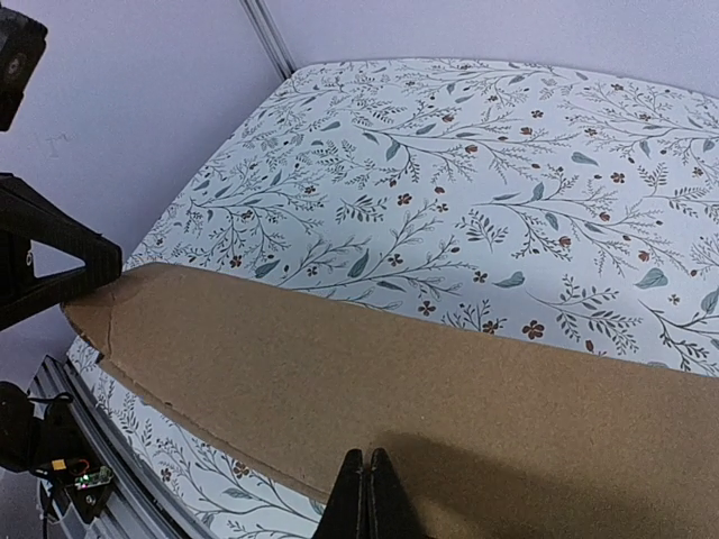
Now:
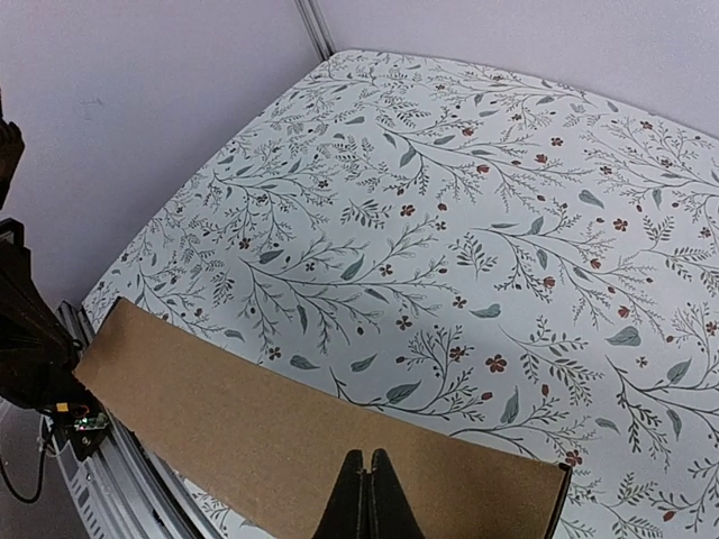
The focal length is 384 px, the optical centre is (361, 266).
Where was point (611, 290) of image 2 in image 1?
[626, 238]
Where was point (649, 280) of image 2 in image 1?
[659, 222]
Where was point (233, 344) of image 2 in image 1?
hidden
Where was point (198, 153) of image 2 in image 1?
[170, 184]
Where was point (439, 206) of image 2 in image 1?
[436, 189]
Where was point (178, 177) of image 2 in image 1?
[153, 210]
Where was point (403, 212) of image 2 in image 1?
[401, 202]
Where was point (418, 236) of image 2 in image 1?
[421, 221]
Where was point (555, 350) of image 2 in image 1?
[589, 305]
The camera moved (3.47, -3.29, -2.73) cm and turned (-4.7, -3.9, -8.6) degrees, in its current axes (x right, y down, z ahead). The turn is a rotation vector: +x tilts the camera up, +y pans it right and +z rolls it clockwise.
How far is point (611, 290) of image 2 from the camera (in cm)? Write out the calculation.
Match in image 1: (626, 238)
Lens distortion: too large to triangulate
Depth ≈ 30.2 cm
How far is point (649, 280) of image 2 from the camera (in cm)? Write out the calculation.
Match in image 1: (659, 222)
Lens distortion: too large to triangulate
Depth ≈ 29.3 cm
